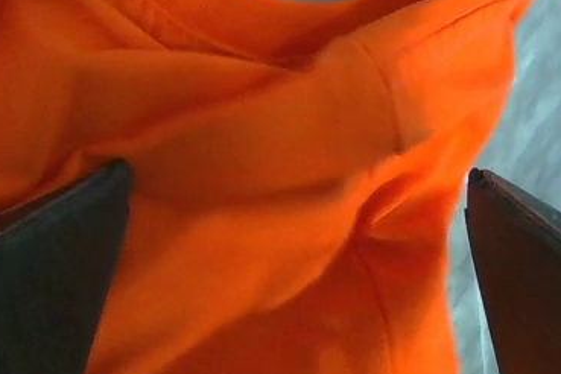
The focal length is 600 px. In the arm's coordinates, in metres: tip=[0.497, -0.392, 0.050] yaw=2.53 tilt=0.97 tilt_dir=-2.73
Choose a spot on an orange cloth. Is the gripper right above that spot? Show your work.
Orange cloth: pixel (31, 35)
Where the gripper would land: (277, 174)
Offset right in the picture ≈ -0.055 m
Offset up in the picture ≈ 0.036 m
Picture right, in the arm's axes = (cos(yaw), sin(yaw)) = (cos(2.53), sin(2.53)) = (-0.819, 0.574)
Picture up, in the arm's axes = (-sin(yaw), cos(yaw)) = (-0.574, -0.819)
Move = offset right × picture right + offset up × picture up = -0.055 × (-0.819, 0.574) + 0.036 × (-0.574, -0.819) = (0.024, -0.061) m
Goal = tip + move = (0.497, -0.392) + (0.024, -0.061) = (0.521, -0.453) m
Distance to move = √(0.024² + (-0.061)²) = 0.066 m
Lined up (within 0.02 m)? 0.066 ≥ 0.02, so no
